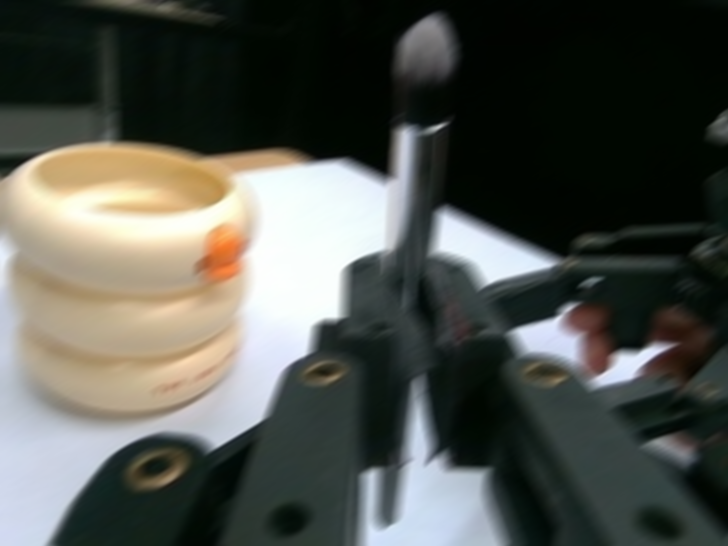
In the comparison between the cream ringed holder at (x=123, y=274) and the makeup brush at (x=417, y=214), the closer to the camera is the makeup brush.
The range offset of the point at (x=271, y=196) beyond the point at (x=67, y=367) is 0.28 m.
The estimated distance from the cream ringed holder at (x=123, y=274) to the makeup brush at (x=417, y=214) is 0.13 m.
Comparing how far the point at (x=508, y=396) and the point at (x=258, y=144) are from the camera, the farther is the point at (x=258, y=144).
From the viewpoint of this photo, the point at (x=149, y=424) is 0.22 m away.
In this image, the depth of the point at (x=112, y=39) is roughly 1.48 m.
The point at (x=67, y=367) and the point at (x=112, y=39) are 1.61 m apart.
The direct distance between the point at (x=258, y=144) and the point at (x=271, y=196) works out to 1.12 m.
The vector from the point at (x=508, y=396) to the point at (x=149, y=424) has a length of 0.20 m.
